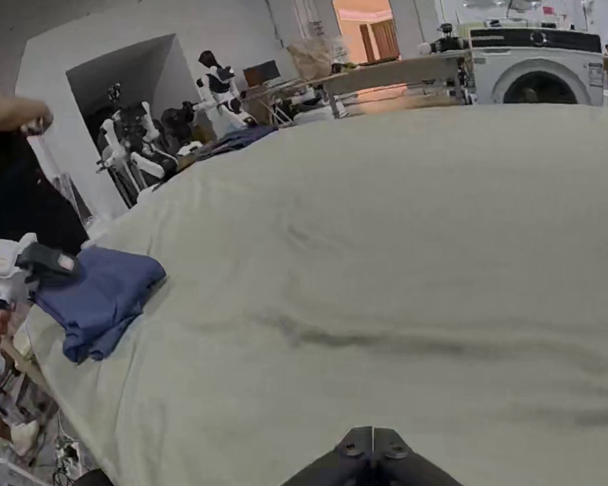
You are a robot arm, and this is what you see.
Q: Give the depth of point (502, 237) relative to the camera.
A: 25.0 cm
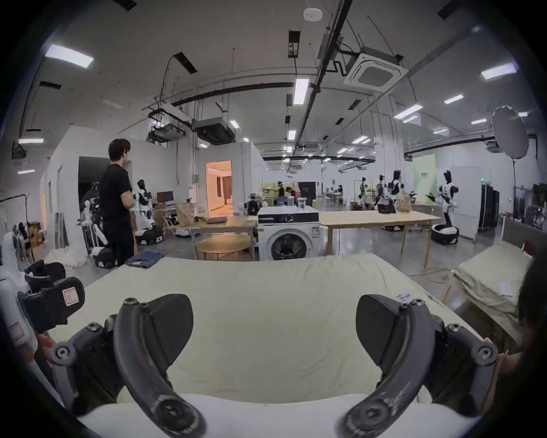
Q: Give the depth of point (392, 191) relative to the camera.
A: 339.5 cm
